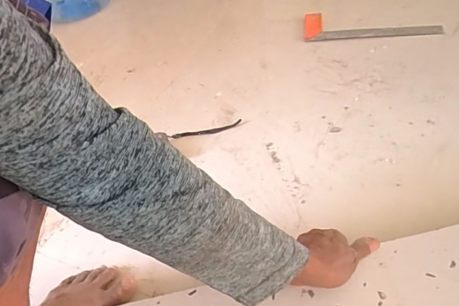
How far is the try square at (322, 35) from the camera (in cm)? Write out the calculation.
Edges: (303, 27), (442, 27)
True size ≈ 36.9 cm
Apparent size = 442 - 303 = 139 px
Focal length ≈ 380 px
Distance = focal length × true size / apparent size = 380 × 36.9 / 139 = 100.9 cm
